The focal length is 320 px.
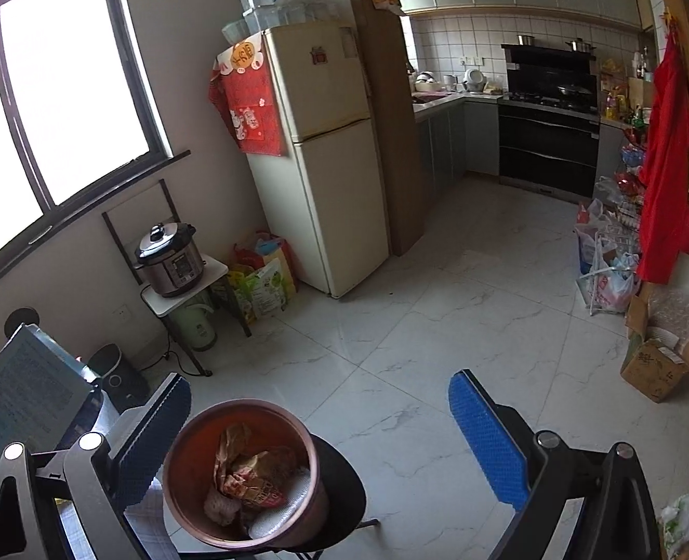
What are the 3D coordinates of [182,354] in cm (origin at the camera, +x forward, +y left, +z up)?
(154.2, 87.0, -40.8)

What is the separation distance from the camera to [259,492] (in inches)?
16.40

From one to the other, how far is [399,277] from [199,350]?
1169mm

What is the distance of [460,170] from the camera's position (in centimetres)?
272.1

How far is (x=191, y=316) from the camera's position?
4.722ft

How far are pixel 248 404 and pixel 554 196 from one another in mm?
2830

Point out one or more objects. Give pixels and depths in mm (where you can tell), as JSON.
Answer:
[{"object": "cardboard box", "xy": [662, 365]}, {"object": "brown trash bin", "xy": [247, 477], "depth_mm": 429}, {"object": "black stool", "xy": [343, 487], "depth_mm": 577}]

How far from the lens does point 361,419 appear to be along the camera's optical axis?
1151 millimetres

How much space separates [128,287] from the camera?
1.366 m

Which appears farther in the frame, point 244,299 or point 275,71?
point 244,299

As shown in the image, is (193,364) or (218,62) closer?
(218,62)

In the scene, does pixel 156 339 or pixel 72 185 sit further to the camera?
pixel 156 339

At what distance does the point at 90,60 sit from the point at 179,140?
2.351 feet

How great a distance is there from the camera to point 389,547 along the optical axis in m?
0.737

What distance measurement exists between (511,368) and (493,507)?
0.598 meters

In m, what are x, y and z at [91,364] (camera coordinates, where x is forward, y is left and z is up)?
(1.201, 1.266, -0.433)

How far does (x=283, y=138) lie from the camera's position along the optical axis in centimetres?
123.1

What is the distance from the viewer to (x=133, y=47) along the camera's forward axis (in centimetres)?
99.8
